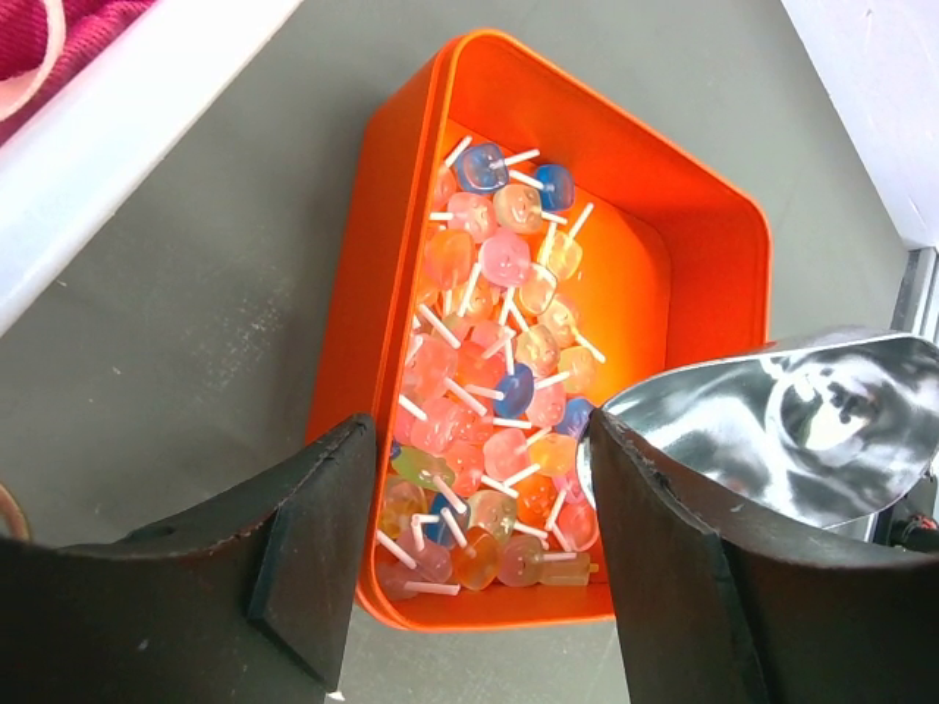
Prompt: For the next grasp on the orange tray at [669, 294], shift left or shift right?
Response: Right.

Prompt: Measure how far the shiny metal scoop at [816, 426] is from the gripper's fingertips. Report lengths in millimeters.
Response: Approx. 106 mm.

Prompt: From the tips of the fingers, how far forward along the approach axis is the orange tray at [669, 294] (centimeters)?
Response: Approx. 14.7 cm.

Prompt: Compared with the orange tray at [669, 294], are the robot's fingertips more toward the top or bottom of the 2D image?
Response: Bottom.

